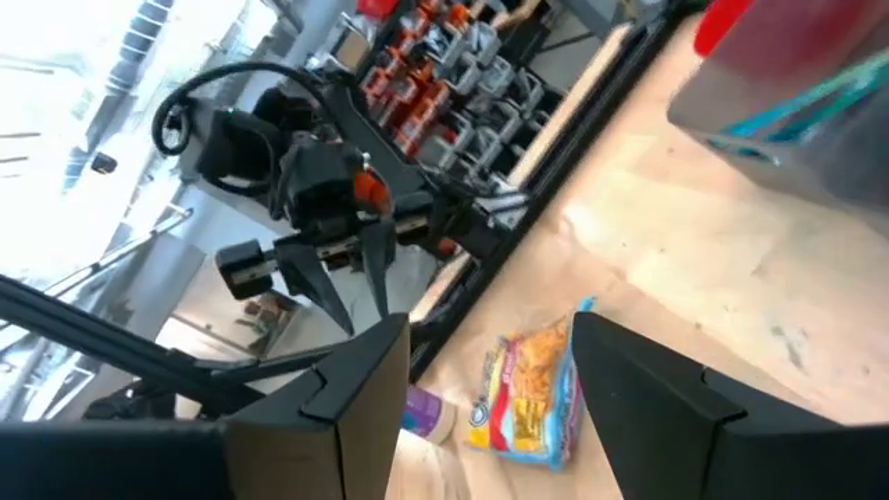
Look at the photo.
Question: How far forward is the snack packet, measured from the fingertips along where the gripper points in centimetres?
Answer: Approx. 18.4 cm

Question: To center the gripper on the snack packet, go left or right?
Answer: Right

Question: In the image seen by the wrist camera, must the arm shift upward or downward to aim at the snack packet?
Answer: Down

